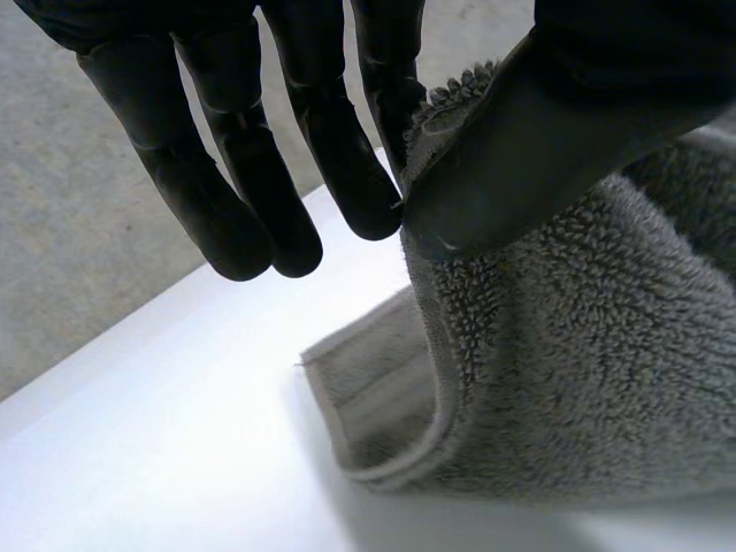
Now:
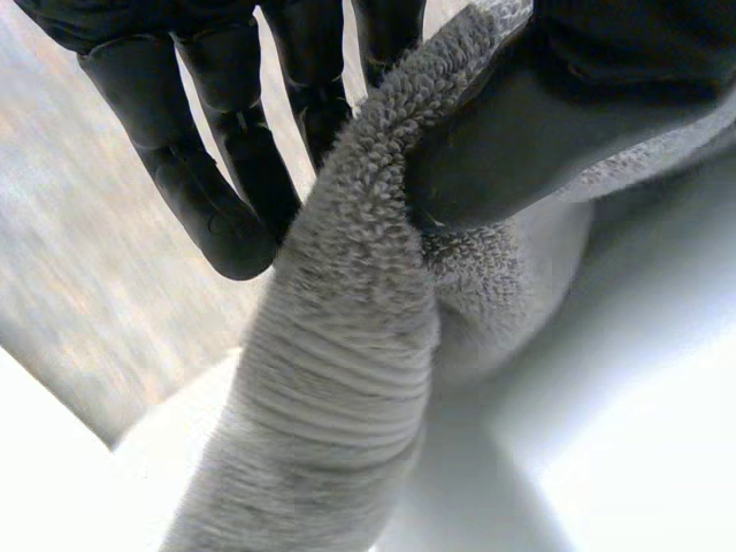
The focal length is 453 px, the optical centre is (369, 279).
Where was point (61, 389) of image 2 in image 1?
out of view
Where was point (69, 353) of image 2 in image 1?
out of view
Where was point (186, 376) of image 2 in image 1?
[35, 372]
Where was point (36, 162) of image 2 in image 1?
out of view
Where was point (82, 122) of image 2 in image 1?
out of view
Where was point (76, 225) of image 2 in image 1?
out of view
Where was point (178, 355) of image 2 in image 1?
[25, 351]
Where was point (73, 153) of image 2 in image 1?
out of view
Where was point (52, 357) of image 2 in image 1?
out of view
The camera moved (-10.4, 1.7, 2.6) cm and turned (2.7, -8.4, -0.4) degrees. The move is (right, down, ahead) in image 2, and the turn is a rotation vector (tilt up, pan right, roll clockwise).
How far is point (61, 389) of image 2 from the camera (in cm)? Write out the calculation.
In image 1: out of view, so can't triangulate
Estimated depth: about 60.6 cm
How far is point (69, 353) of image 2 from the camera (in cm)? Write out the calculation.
In image 1: out of view, so can't triangulate
Estimated depth: about 60.1 cm
